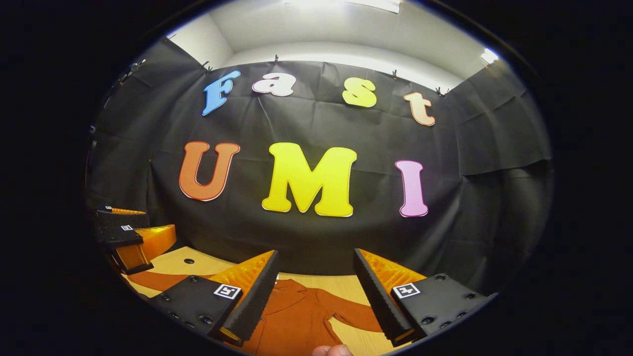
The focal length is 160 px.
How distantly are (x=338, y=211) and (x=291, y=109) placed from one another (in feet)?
1.755

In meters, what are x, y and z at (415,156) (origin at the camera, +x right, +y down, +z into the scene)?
(0.471, -0.143, 0.650)

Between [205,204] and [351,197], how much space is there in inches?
24.21

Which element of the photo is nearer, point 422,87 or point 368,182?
point 368,182

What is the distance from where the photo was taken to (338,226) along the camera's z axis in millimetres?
572

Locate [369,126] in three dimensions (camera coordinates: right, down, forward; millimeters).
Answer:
(242, -294, 664)

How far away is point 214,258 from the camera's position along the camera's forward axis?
57.1 centimetres

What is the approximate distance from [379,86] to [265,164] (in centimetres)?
81.2

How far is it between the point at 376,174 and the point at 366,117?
1.053 ft

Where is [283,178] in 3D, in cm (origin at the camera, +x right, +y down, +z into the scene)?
(-12.8, -1.7, 57.8)

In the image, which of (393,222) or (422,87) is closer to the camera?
(393,222)

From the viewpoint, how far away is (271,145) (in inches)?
23.51

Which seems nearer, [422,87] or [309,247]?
[309,247]

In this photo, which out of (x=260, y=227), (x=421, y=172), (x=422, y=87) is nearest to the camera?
(x=260, y=227)

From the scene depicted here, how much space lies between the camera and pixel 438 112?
0.699m

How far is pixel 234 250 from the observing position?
572 mm

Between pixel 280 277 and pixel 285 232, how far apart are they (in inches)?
10.03

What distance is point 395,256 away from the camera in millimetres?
602

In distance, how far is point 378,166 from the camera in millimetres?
622

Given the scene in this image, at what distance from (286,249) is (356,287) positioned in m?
0.343

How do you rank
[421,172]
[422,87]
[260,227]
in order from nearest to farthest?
[260,227]
[421,172]
[422,87]

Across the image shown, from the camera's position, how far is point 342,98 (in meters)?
0.682

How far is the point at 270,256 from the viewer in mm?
125
